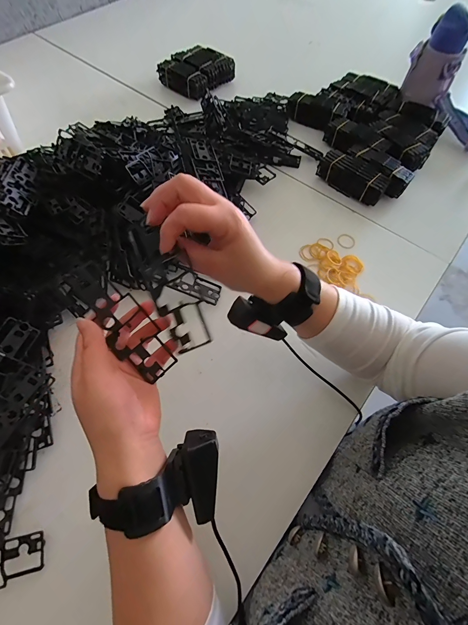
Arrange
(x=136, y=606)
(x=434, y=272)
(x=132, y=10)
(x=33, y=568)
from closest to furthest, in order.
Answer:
(x=136, y=606) → (x=33, y=568) → (x=434, y=272) → (x=132, y=10)

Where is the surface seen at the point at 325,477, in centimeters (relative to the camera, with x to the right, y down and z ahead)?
(10.7, 19.3, 34.0)

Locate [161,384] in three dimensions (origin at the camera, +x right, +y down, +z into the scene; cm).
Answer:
(-10.0, 10.0, 40.2)

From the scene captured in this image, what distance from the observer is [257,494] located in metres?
0.367

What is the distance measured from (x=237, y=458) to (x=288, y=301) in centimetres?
23.0

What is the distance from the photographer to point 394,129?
0.595 metres

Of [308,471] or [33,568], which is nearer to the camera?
[33,568]

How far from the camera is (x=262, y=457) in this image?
0.391 m

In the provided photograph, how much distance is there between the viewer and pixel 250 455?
1.284 ft

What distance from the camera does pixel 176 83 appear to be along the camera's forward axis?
68.6 cm

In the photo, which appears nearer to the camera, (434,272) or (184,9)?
(434,272)

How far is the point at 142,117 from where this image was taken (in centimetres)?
64.3

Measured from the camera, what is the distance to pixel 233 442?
0.398m

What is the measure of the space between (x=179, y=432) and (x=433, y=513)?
0.284 m

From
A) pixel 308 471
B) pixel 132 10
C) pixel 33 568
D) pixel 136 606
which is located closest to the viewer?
pixel 136 606

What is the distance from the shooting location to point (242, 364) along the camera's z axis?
1.413 ft

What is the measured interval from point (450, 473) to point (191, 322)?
0.696ft

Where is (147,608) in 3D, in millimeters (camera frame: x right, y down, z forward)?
(-62, 212, 208)

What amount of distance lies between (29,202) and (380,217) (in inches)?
22.93

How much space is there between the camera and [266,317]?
12.48 inches

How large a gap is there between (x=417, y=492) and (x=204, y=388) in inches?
10.83

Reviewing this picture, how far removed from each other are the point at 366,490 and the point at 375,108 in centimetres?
72.8

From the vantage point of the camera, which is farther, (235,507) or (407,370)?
(235,507)
